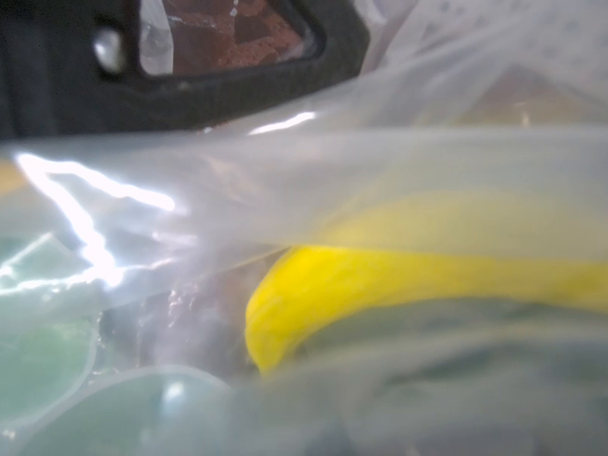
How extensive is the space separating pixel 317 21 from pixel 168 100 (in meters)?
0.042

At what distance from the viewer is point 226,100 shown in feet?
0.195

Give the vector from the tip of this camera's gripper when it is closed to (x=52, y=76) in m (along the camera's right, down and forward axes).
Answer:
(-0.031, -0.074, -0.058)

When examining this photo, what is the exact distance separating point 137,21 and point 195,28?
0.175 metres

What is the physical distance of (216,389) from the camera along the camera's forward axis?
12.6cm

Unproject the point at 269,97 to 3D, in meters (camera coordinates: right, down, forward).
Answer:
(-0.009, -0.031, 0.066)

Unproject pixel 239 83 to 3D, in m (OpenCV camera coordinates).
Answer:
(-0.016, -0.032, 0.060)

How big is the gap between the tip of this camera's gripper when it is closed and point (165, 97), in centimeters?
9.0

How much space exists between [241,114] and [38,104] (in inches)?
1.51

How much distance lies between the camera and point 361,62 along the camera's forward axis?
0.078 m

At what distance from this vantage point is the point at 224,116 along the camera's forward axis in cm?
6.1

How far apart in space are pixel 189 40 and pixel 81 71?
181 mm

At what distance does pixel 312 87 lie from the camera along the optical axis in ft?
0.236

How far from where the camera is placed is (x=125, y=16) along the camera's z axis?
4.2 cm

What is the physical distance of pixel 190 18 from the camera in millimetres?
185

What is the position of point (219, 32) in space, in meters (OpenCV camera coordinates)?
(-0.061, -0.130, 0.179)

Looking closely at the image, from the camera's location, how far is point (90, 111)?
0.136ft

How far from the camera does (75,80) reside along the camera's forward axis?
0.039 meters
